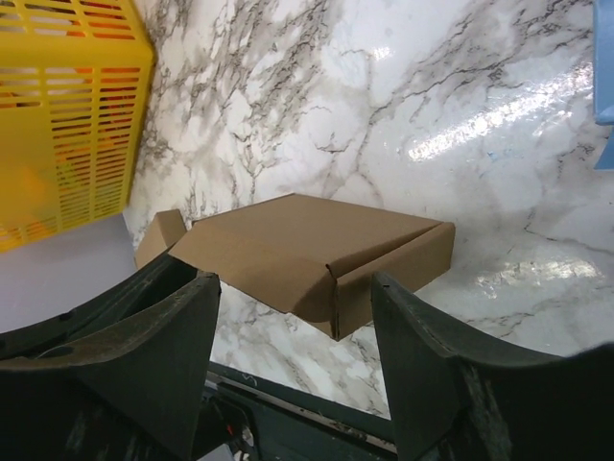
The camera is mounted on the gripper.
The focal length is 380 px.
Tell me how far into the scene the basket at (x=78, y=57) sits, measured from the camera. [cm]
35.9

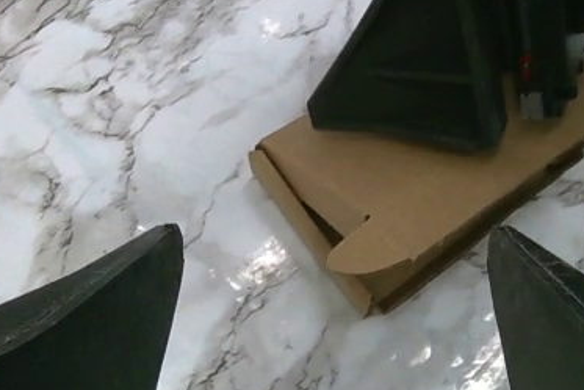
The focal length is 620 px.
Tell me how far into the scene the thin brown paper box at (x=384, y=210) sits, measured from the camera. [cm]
20.6

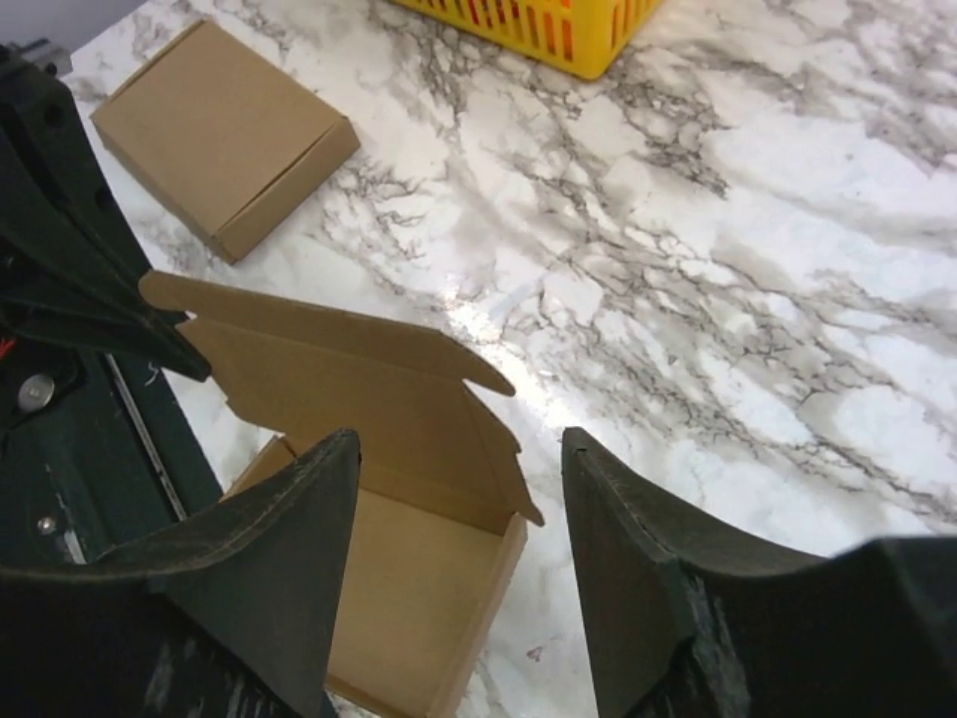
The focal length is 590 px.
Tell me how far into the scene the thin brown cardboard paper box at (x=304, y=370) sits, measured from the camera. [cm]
22.4

